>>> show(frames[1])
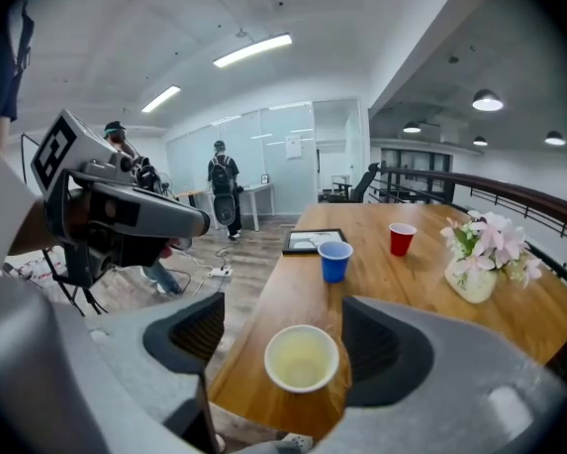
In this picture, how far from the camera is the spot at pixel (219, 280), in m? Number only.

1.48

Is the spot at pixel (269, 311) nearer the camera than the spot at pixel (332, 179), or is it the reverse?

spot at pixel (269, 311)

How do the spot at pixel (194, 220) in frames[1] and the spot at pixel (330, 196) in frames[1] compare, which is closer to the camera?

spot at pixel (194, 220) in frames[1]

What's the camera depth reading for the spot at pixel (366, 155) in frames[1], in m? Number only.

2.60

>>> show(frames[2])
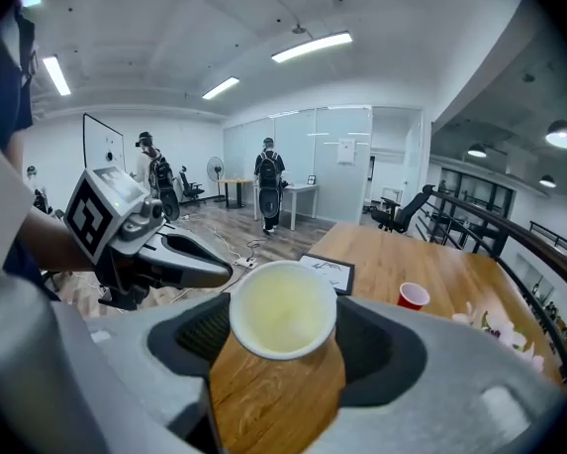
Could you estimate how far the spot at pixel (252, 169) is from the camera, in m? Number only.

4.03

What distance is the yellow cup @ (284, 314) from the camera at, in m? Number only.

0.09

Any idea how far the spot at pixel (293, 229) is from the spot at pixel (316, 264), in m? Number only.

2.27

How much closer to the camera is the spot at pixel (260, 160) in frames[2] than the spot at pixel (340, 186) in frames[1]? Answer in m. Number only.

0.64

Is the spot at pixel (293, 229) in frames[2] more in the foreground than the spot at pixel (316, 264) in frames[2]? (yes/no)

no

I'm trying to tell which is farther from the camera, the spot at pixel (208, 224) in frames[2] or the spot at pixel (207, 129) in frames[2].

spot at pixel (207, 129) in frames[2]

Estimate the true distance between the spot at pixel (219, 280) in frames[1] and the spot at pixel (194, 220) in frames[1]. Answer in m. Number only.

1.60

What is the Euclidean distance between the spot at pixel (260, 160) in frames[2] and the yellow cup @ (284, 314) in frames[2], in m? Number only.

2.35

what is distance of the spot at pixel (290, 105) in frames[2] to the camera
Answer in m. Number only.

2.88

